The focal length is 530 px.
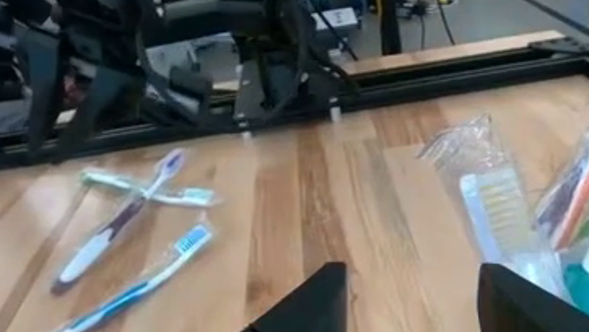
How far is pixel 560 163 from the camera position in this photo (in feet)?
1.518

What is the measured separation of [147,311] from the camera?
0.397 m

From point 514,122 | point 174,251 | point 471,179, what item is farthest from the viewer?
point 514,122

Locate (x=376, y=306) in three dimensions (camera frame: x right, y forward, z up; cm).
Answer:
(5.7, 35.3, -9.7)

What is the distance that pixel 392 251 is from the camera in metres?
0.401

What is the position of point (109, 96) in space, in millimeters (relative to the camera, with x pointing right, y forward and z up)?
(-133, 409, 50)

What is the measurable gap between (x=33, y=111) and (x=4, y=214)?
227 millimetres

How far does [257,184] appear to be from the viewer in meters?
0.526

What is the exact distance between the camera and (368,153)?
0.542 m

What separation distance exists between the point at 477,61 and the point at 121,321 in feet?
1.700

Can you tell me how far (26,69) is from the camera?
0.399 metres

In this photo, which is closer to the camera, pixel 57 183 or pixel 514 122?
pixel 514 122

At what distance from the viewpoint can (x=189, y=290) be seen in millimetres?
408

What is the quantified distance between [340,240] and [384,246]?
0.123ft

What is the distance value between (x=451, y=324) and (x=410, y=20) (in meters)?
3.644

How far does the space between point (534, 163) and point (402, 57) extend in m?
0.341

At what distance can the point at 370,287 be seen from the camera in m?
0.372

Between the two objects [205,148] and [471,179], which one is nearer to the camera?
[471,179]

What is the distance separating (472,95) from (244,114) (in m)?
0.272

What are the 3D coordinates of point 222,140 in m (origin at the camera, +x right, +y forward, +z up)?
(-0.081, 0.630, 0.028)

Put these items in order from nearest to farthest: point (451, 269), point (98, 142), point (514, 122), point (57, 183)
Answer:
1. point (451, 269)
2. point (514, 122)
3. point (57, 183)
4. point (98, 142)

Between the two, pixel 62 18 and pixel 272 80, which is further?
pixel 272 80

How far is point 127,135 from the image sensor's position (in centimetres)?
65.0
